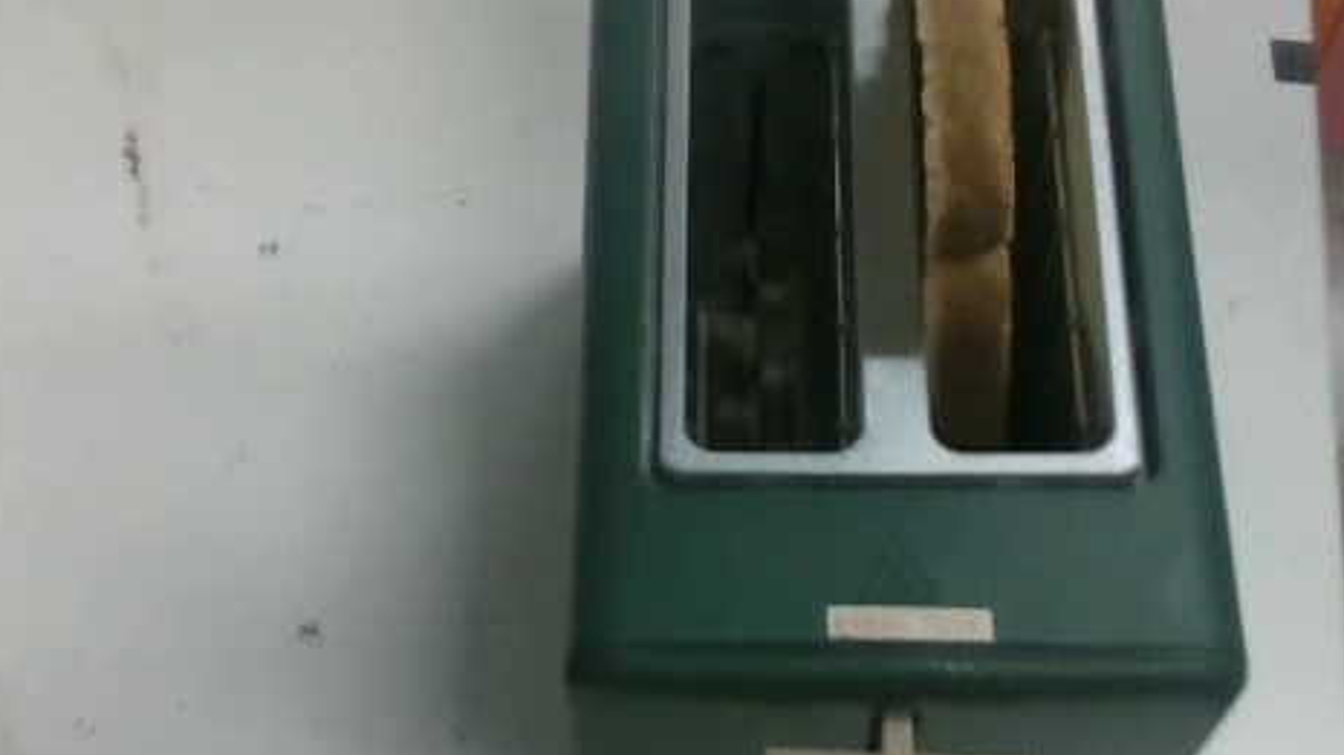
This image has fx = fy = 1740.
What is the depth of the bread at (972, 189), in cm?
32.4
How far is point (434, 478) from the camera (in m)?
0.530
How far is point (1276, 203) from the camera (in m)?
0.561
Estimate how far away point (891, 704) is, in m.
0.332
